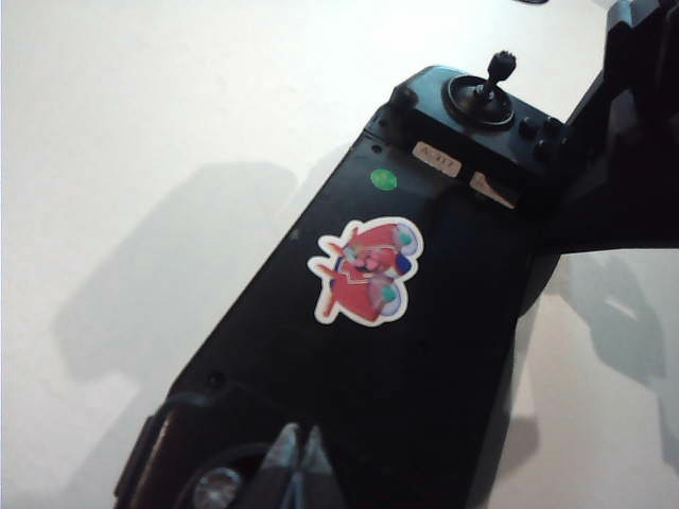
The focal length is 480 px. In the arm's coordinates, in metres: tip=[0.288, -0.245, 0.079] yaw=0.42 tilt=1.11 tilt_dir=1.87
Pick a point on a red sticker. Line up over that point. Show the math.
Red sticker: at (366, 270)
Spot straight below the gripper: (266, 490)
Gap right in the image ≈ 0.021 m
Gap up in the image ≈ 0.060 m
Image right, in the arm's axes = (cos(yaw), sin(yaw)) = (cos(0.42), sin(0.42)) = (0.913, 0.408)
Image up, in the arm's axes = (-sin(yaw), cos(yaw)) = (-0.408, 0.913)
Move = gap right · image right + gap up · image up = 0.021 · (0.913, 0.408) + 0.060 · (-0.408, 0.913) = (-0.005, 0.063) m
Target = tip + move = (0.288, -0.245) + (-0.005, 0.063) = (0.283, -0.182) m
Distance to move = √((-0.005)² + 0.063²) = 0.063 m
Lined up before the move (within 0.02 m)? 0.063 ≥ 0.02, so no
